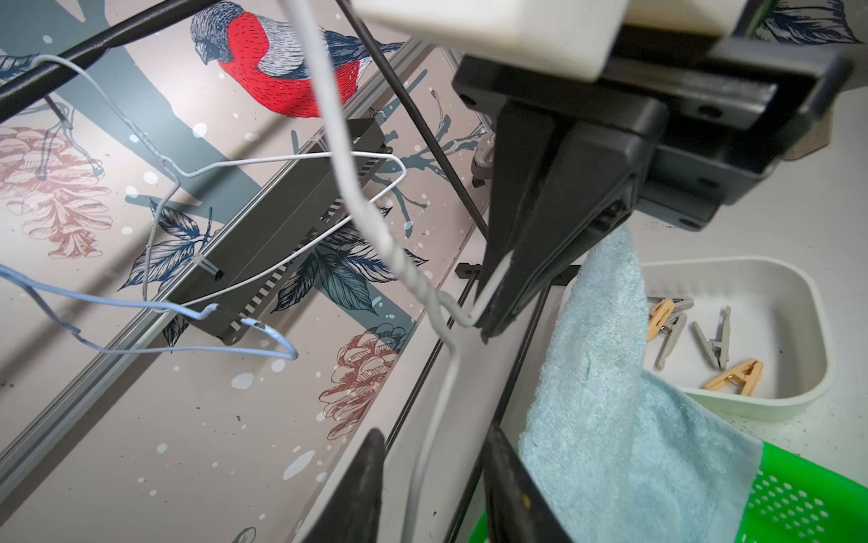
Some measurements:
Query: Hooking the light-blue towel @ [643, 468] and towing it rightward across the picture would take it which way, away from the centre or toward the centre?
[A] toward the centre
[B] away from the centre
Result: [B] away from the centre
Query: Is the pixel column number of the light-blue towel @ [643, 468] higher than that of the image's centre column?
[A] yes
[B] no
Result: [A] yes
